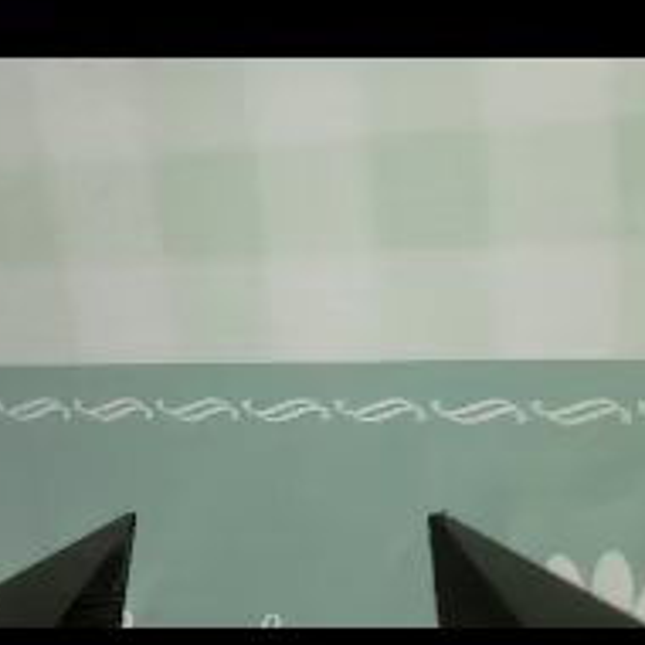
Prompt: Estimate depth: pixel (639, 273). Use a full sentence.
Response: The photo places pixel (639, 273) at a depth of 0.283 m.

Prompt: Estimate depth: pixel (310, 286). Use a full sentence.
Response: The photo places pixel (310, 286) at a depth of 0.299 m.

Prompt: Estimate depth: pixel (470, 588). Use a full sentence.
Response: The photo places pixel (470, 588) at a depth of 0.164 m.

Prompt: Estimate depth: pixel (181, 266). Use a full sentence.
Response: The photo places pixel (181, 266) at a depth of 0.305 m.

Prompt: Estimate depth: pixel (259, 300). Use a full sentence.
Response: The photo places pixel (259, 300) at a depth of 0.303 m.

Prompt: Estimate depth: pixel (568, 500). Use a full sentence.
Response: The photo places pixel (568, 500) at a depth of 0.301 m.

Prompt: Distance between pixel (181, 266) and pixel (470, 588) please
Use a full sentence.
Response: Pixel (181, 266) and pixel (470, 588) sit about 0.183 m from each other.

